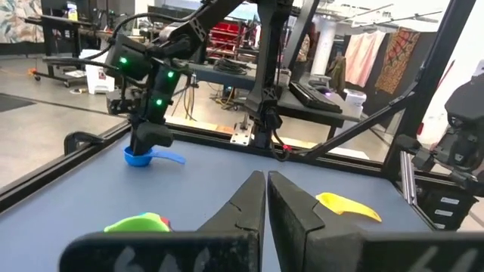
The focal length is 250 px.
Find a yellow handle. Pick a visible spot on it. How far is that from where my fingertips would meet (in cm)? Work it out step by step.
Where the fingertips would meet: pixel (266, 181), depth ≈ 11.0 cm
Yellow handle: pixel (342, 205), depth ≈ 48.2 cm
Ahead = object depth - fingertip depth = 48.2 - 11.0 = 37.2 cm
Right of the fingertips ≈ 18.4 cm
Down from the fingertips ≈ 11.3 cm
Straight-line distance = √(ahead² + right² + down²) = √(37.2² + 18.4² + 11.3²) = 43.0 cm
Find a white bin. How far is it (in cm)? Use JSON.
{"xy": [100, 81], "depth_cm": 360.6}
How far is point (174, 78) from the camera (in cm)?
47.4
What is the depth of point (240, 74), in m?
1.08
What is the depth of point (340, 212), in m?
0.48
